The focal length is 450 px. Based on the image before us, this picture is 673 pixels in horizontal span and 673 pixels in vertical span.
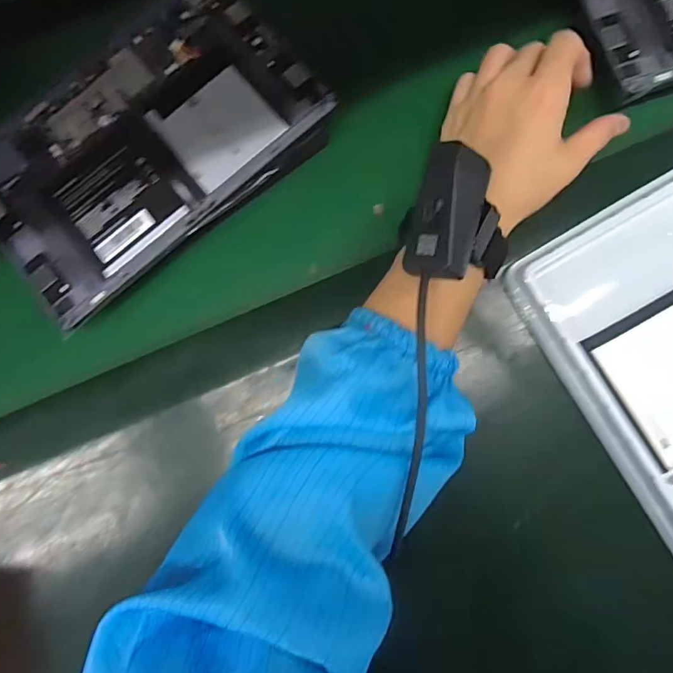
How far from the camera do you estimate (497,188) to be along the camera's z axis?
27.1cm

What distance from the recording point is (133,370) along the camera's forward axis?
0.34 meters

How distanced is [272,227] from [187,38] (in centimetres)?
15.5

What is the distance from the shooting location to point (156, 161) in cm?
32.6

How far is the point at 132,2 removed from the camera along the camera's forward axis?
35.3 centimetres

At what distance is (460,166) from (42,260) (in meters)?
0.30

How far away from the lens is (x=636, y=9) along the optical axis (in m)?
0.30

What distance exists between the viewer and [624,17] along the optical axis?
29.7 cm

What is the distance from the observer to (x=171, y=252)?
32.6cm

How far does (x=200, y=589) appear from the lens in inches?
8.88

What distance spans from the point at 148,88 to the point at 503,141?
0.851ft

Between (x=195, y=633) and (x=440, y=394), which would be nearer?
(x=195, y=633)

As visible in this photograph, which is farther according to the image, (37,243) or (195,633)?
(37,243)

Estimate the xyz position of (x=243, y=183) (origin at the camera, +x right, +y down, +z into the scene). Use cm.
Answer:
(-6.7, -11.0, 32.0)

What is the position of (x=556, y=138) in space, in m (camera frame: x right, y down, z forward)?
(0.136, -0.123, 0.270)

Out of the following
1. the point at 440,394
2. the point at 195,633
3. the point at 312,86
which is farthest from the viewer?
the point at 312,86

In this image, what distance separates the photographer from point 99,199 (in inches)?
12.90

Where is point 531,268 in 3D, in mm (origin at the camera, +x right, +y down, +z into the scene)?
(129, -45, 295)

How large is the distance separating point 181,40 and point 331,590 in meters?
0.38

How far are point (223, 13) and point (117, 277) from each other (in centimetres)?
21.6

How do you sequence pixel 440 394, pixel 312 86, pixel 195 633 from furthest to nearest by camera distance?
pixel 312 86, pixel 440 394, pixel 195 633

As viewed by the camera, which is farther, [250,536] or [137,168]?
[137,168]

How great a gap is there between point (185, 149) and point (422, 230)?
0.20 meters
